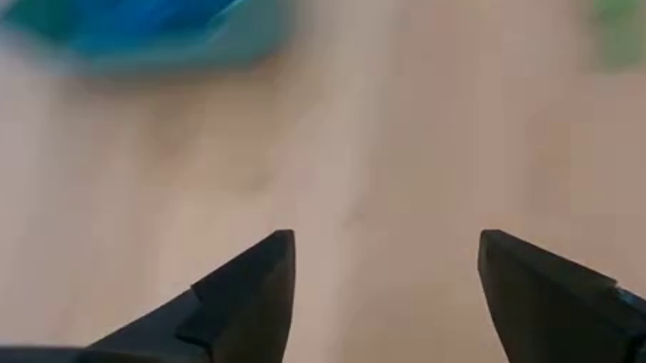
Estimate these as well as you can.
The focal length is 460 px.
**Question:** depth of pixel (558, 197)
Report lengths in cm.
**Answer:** Estimated at 20.8 cm.

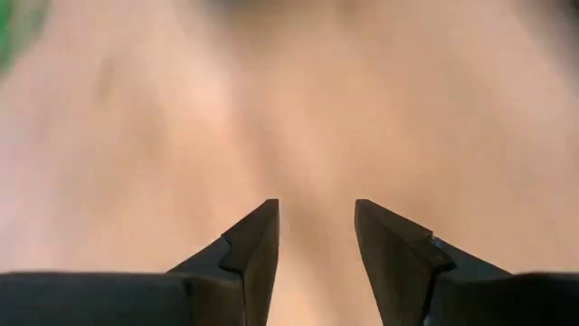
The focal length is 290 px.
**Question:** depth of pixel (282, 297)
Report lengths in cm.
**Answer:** Estimated at 17.2 cm.

